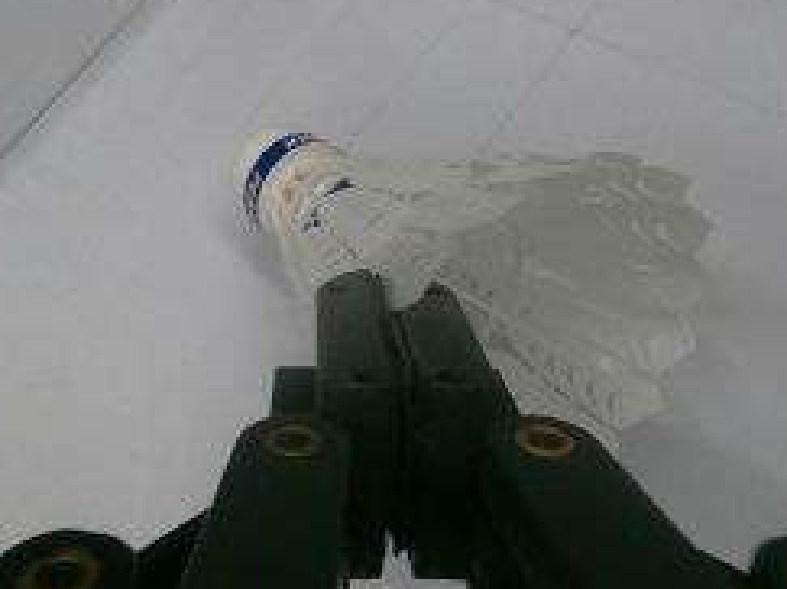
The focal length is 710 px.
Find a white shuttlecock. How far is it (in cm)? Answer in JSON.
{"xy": [480, 250], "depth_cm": 12.6}
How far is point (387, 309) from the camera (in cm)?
10.5
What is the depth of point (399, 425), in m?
0.08
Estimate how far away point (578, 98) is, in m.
0.17
